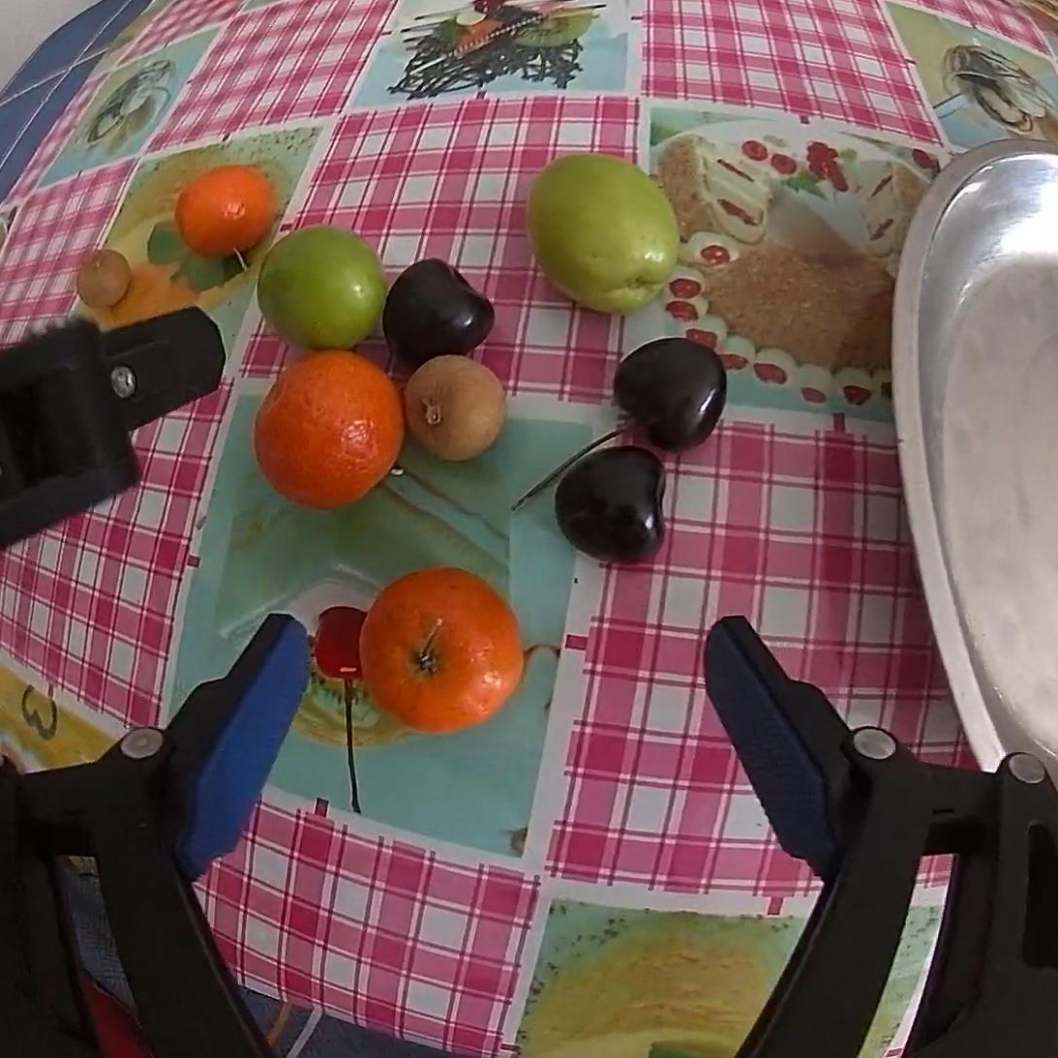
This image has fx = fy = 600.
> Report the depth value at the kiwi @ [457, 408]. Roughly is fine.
Somewhere near 0.14 m.
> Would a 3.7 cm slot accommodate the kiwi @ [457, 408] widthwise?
yep
